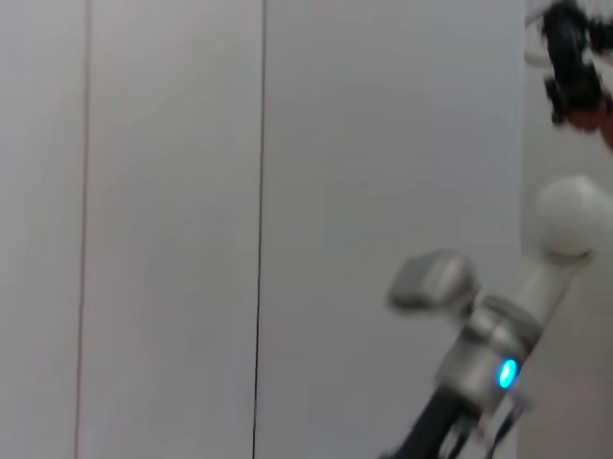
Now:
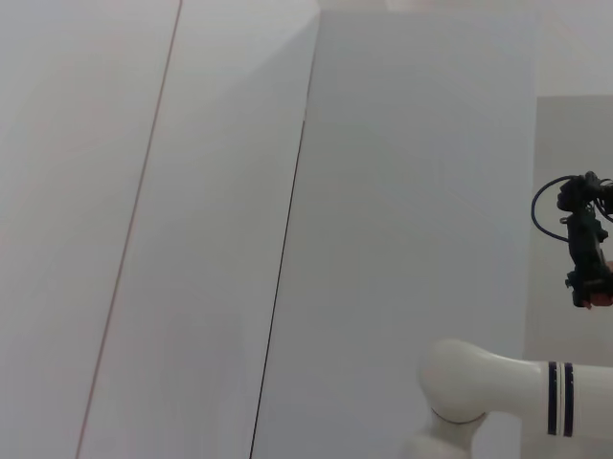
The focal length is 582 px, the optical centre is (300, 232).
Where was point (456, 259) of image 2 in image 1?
[445, 145]
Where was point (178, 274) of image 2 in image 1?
[151, 207]
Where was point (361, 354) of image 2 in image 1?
[354, 253]
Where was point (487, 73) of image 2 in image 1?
out of view
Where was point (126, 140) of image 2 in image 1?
[63, 70]
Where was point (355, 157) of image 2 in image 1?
[329, 41]
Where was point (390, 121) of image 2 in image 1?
out of view
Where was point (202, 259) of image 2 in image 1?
[175, 184]
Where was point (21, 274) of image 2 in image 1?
out of view
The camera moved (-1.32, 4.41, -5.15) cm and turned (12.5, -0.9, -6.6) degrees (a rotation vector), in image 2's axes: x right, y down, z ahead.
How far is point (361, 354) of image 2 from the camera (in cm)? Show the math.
In image 1: (354, 253)
Lens distortion: small
Without the rotation = (354, 253) rotated by (-12.5, 0.9, 6.6) degrees = (355, 390)
Disparity in y = 390 - 354 = 36 px
Pixels from centre = 390 - 232 = 158 px
Depth = (focal length * move down - pixels from centre * move ahead) / disparity = (582 * 4.41 - 158 * (-5.15)) / 36 = (2566.62 - (-813.7)) / 36 = 3380.32 / 36 = 93.9 cm
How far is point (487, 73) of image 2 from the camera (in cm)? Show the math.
In image 1: out of view, so can't triangulate
Estimated depth: about 102.3 cm
